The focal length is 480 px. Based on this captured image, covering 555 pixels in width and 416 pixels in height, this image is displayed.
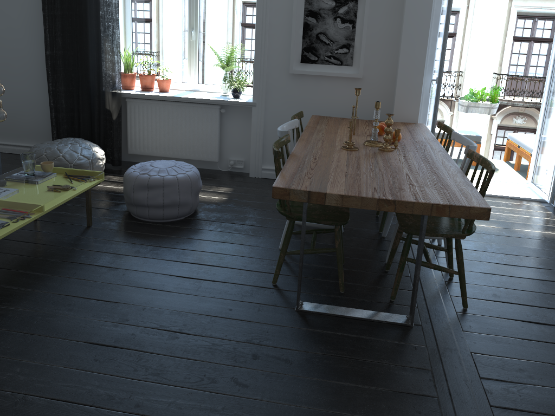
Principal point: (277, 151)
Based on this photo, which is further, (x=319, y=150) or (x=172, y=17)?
(x=172, y=17)

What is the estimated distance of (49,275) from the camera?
278 cm

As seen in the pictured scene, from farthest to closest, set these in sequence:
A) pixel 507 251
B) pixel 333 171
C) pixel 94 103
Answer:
1. pixel 94 103
2. pixel 507 251
3. pixel 333 171

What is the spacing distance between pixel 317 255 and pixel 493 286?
3.62ft

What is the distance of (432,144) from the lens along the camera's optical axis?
3460 millimetres

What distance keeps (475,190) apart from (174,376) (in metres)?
1.67

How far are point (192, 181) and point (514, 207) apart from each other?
2931 millimetres

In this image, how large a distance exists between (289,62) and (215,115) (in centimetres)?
92

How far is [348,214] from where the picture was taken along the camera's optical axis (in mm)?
2762

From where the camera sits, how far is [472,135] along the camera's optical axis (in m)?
5.73

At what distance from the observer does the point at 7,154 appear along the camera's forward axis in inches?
206

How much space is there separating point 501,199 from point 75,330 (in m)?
3.91

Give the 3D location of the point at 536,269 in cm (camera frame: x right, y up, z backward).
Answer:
(173, -79, -319)

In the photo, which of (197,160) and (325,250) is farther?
(197,160)

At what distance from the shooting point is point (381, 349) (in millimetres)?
2285

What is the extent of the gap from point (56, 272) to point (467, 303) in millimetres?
2376

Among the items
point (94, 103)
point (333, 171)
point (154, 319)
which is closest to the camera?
point (154, 319)

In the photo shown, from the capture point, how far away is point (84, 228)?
3.45 m

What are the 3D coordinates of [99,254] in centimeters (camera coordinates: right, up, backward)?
(-115, -67, -307)

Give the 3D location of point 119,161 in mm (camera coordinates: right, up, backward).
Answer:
(-1635, -104, -4938)

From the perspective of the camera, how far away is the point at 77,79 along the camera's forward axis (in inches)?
189

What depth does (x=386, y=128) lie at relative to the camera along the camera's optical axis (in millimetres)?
3179

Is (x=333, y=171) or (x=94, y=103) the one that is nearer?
(x=333, y=171)
